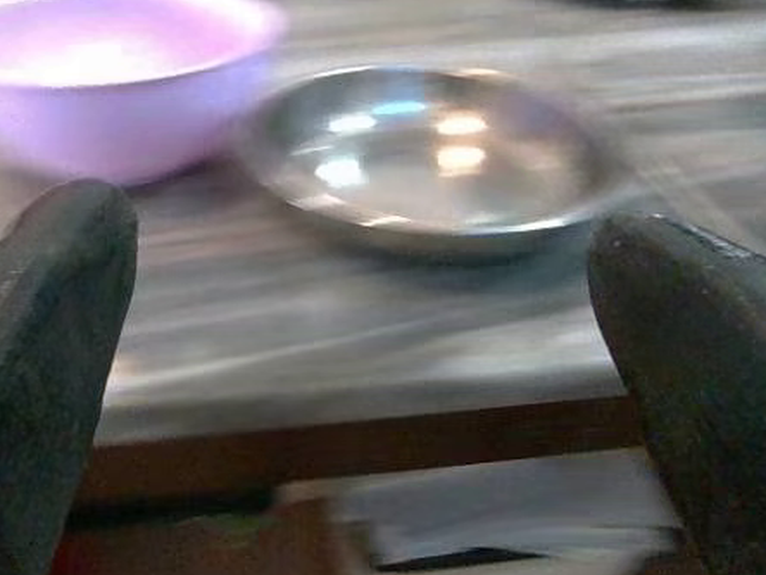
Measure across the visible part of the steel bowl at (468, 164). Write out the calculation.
Real span: about 15.2 cm
Edges: (236, 154), (624, 171)
Span in the image = sqrt((624 - 236)^2 + (171 - 154)^2) = 388 px
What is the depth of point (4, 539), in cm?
6.3
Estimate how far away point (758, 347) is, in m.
0.067
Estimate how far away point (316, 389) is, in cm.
21.3
